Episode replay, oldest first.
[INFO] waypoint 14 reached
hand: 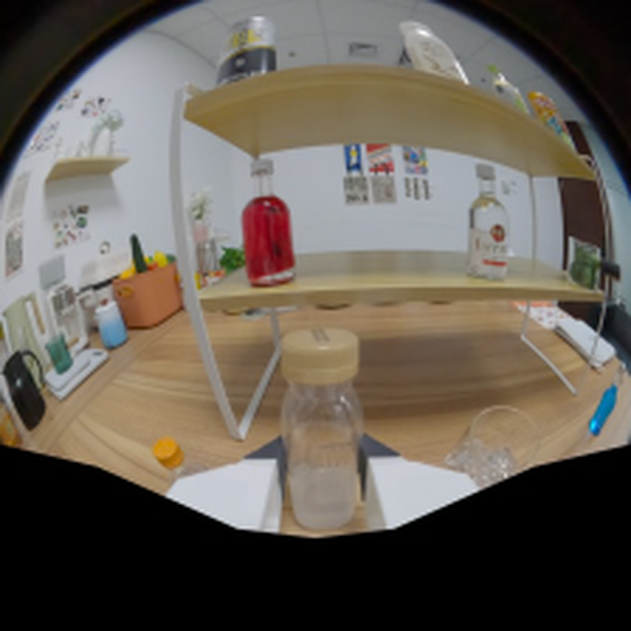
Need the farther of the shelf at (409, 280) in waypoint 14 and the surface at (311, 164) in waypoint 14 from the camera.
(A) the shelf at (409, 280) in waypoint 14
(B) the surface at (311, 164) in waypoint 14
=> (B) the surface at (311, 164) in waypoint 14
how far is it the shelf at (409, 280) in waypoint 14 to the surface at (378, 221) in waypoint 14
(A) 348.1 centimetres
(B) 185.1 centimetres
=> (B) 185.1 centimetres
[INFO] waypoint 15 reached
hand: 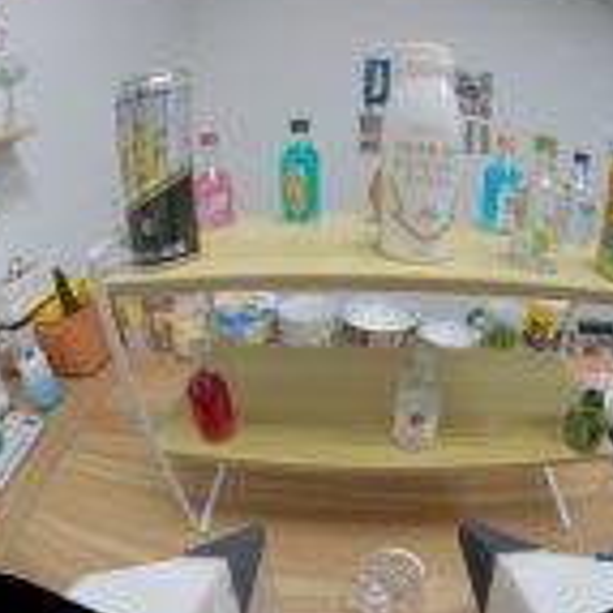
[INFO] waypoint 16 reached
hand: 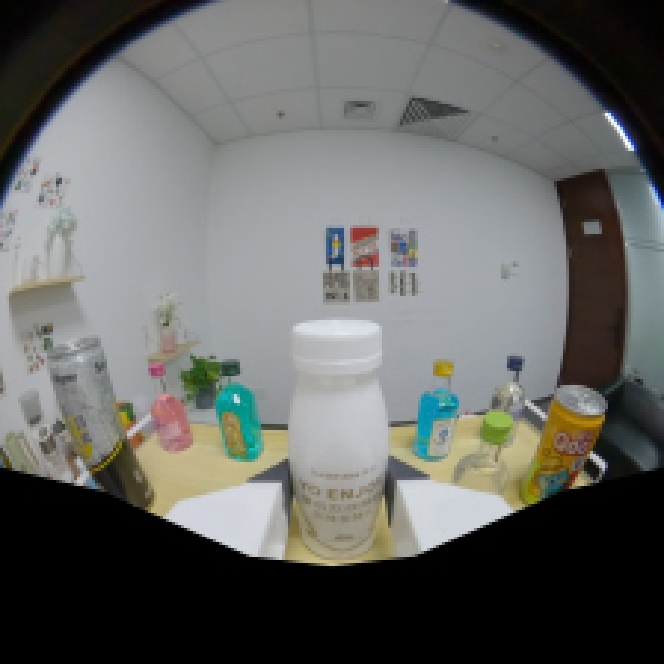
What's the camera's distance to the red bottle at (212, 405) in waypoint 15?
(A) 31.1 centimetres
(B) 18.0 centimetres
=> (A) 31.1 centimetres
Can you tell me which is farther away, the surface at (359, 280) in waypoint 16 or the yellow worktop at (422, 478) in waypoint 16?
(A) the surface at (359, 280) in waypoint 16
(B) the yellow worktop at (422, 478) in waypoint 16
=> (A) the surface at (359, 280) in waypoint 16
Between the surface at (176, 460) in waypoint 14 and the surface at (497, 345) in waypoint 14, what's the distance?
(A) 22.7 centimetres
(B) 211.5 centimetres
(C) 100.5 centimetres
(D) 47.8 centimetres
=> (D) 47.8 centimetres
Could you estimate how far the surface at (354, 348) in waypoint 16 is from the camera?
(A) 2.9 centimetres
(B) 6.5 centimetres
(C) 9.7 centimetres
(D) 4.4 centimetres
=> (C) 9.7 centimetres
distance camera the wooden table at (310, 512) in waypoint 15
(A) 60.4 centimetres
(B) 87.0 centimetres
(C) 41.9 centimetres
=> (C) 41.9 centimetres
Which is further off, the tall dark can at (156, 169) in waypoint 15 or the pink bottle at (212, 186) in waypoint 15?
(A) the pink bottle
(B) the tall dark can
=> (A) the pink bottle
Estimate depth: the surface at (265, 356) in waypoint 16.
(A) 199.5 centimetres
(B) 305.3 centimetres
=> (A) 199.5 centimetres
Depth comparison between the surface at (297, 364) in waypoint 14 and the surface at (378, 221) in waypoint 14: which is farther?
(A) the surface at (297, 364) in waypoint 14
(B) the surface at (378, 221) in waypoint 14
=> (B) the surface at (378, 221) in waypoint 14
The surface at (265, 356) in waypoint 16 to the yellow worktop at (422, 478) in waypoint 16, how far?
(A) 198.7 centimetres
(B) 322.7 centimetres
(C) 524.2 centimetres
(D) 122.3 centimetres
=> (A) 198.7 centimetres
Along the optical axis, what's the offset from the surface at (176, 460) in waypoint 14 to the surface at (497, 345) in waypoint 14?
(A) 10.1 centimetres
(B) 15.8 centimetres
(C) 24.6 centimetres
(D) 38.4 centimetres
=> (C) 24.6 centimetres
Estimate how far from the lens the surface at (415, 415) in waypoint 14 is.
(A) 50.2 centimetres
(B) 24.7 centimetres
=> (B) 24.7 centimetres
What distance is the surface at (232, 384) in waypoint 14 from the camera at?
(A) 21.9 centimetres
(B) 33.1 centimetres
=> (B) 33.1 centimetres
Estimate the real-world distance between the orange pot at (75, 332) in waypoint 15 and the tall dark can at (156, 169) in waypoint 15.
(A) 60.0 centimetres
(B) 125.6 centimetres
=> (A) 60.0 centimetres
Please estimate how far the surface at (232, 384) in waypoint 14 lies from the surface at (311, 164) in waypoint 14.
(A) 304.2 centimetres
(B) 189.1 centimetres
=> (B) 189.1 centimetres
